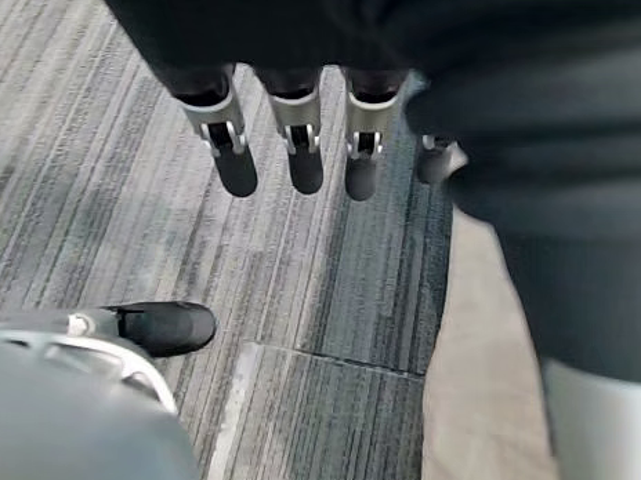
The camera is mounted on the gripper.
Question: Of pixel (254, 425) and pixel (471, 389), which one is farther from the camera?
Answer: pixel (254, 425)

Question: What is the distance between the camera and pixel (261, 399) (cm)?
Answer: 52.8

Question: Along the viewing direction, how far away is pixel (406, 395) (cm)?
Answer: 56.7

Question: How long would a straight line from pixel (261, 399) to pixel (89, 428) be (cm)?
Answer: 36.3

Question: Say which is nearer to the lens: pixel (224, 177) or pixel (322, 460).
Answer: pixel (224, 177)

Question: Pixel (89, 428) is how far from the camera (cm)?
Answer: 18.5

